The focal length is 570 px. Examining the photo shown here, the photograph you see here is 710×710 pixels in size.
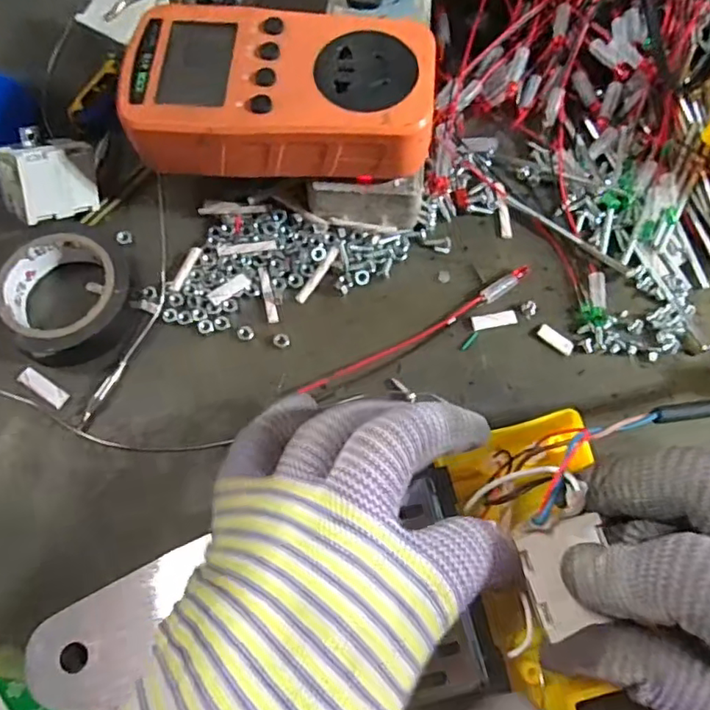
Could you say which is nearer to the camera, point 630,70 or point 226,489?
point 226,489

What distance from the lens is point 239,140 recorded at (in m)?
0.230

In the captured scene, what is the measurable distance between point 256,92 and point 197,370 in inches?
4.74

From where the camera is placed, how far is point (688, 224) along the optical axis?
29.0 cm

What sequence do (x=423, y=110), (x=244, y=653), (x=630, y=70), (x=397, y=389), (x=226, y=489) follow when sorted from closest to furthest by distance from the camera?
(x=244, y=653)
(x=226, y=489)
(x=423, y=110)
(x=397, y=389)
(x=630, y=70)

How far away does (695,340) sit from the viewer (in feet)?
0.885

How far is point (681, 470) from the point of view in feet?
0.555

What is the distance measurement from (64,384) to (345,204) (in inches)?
5.93

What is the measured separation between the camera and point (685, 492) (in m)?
0.167

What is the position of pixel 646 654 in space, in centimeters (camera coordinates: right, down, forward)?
(9.0, 9.3, 17.6)

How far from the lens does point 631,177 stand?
0.292m

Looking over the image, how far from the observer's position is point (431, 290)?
277 mm

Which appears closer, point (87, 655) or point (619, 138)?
point (87, 655)

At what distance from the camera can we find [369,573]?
160mm

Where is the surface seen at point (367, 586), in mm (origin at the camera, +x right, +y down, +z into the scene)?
(4, 65, 159)

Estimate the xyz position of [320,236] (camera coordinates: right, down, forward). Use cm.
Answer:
(-1.7, -5.8, 27.8)

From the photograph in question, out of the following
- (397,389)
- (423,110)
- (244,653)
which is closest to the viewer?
(244,653)

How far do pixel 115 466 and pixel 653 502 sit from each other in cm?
20.6

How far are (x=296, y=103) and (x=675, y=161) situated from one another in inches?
7.83

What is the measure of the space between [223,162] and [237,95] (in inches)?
1.07

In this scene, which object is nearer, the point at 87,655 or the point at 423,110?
the point at 87,655

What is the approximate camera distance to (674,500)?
0.170 meters

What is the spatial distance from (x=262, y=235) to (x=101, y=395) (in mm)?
104
